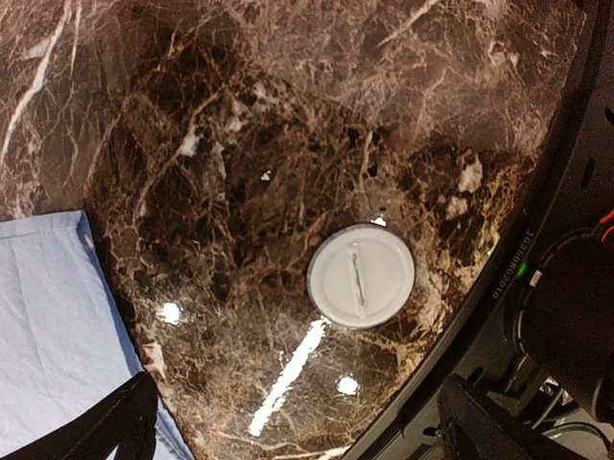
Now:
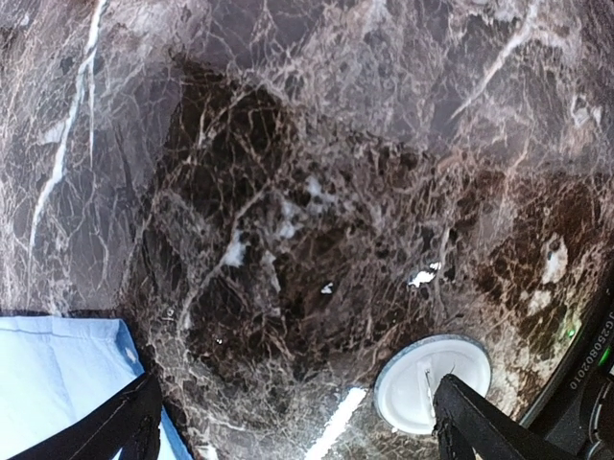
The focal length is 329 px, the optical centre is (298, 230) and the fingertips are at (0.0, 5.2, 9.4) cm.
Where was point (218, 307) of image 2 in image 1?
[171, 193]
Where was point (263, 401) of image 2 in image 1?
[206, 287]
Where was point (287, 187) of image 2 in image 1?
[238, 90]
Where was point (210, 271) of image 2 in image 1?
[167, 161]
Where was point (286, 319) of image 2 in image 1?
[229, 204]
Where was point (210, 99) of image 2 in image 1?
[182, 20]
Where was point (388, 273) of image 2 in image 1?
[318, 165]
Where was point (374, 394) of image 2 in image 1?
[306, 281]
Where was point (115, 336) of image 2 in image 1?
[76, 225]
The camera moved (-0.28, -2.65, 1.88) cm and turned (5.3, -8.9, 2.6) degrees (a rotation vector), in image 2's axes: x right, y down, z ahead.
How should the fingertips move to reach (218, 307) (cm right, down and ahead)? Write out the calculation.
Match in image 1: (171, 193)
Lens distortion: small
Corrected for the turn = (171, 193) rotated by (-5.3, 8.9, -2.6) degrees = (227, 229)
Disparity in y = 229 - 307 = -78 px
Pixels from centre = 229 - 230 = -1 px
Depth = (focal length · move down - pixels from centre · move ahead) / disparity = (329 · (-2.65) - (-1) · 1.88) / (-78) = (-871.85 - (-1.88)) / (-78) = -869.97 / (-78) = 11.2 cm
Right of the camera = (x - centre x) · depth / focal length = (218 - 298) · 11.2 / 329 = -2.7 cm
Down from the camera = (y - centre y) · depth / focal length = (307 - 230) · 11.2 / 329 = 2.6 cm
From the fingertips = (right, down, depth) - fingertips = (-2.7, 2.6, 11.2) - (0.0, 5.2, 9.4) = (-2.7, -2.6, 1.8) cm
Between the fingers? no
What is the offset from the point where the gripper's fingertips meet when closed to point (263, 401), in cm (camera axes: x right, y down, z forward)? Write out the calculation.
Match in image 1: (206, 287)
Lens distortion: too large to triangulate
Estimated depth ≈ 10.9 cm
Right of the camera ≈ -1.3 cm
Down from the camera ≈ 6.2 cm
From the fingertips = (right, down, depth) - fingertips = (-1.3, 6.2, 10.9) - (0.0, 5.2, 9.4) = (-1.3, 1.0, 1.5) cm
Between the fingers? maybe
